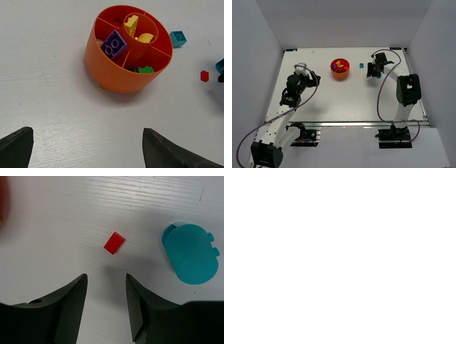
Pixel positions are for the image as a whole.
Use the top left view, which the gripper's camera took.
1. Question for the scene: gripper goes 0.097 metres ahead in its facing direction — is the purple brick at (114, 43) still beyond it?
Yes.
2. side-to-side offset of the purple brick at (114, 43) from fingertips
Right 0.036 metres.
